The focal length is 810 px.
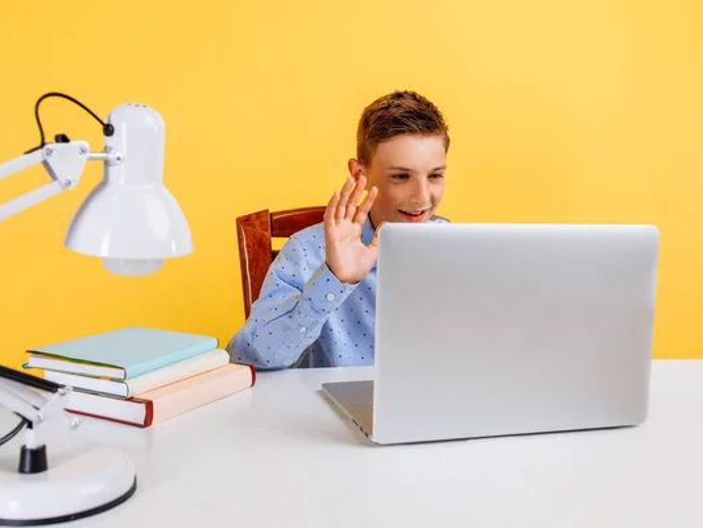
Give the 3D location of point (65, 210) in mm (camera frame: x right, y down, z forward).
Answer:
(-717, -134, 2030)

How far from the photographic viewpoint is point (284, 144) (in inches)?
85.8

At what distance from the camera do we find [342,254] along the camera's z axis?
3.78ft

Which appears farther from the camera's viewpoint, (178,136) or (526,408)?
(178,136)

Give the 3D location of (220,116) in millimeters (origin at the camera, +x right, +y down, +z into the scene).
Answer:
(-342, -385, 2125)

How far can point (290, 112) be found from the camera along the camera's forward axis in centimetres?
218

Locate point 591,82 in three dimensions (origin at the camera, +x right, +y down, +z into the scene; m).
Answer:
(0.72, -0.54, 2.43)

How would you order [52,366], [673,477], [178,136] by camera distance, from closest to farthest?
1. [673,477]
2. [52,366]
3. [178,136]

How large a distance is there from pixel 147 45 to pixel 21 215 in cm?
53

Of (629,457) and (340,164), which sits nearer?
(629,457)

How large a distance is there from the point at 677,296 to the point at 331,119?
122cm

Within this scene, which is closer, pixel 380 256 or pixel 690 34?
pixel 380 256

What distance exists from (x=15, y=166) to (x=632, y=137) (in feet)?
7.09

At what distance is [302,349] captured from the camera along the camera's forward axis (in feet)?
4.11

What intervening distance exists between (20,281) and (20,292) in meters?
0.03

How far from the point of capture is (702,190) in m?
2.54

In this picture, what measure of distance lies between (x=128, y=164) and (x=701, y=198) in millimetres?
2261

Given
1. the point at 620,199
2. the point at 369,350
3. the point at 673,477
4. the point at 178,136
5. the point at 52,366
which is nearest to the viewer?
the point at 673,477

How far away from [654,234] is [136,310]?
59.9 inches

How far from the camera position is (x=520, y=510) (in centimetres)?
74

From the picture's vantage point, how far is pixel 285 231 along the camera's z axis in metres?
1.64

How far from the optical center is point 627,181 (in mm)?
2481

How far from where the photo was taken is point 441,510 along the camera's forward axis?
727 millimetres
